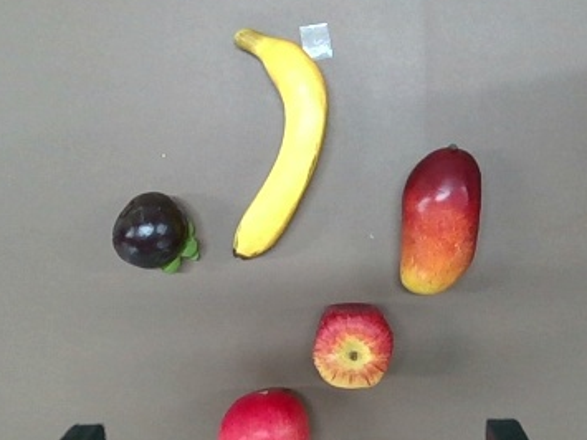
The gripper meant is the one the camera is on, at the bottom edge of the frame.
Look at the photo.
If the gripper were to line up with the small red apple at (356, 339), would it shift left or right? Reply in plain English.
To reach the small red apple at (356, 339), the hand has to go right.

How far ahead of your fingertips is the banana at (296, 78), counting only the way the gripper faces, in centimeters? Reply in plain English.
To be level with the banana at (296, 78), the gripper must still advance 35.8 centimeters.

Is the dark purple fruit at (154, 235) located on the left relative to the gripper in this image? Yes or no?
yes

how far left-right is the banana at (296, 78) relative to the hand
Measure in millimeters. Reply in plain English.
The left/right displacement of the banana at (296, 78) relative to the tool tip is 25 millimeters to the left.

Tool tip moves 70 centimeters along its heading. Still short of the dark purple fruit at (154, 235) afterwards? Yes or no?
no

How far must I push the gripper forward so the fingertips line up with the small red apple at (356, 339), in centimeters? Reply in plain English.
Along the gripper's pointing direction, the small red apple at (356, 339) lies ahead of the fingertips by 33.2 centimeters.

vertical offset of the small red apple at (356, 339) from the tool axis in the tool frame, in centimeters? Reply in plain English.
The TCP, moving up or down in the gripper frame to center on the small red apple at (356, 339), needs to go 8.1 centimeters down.

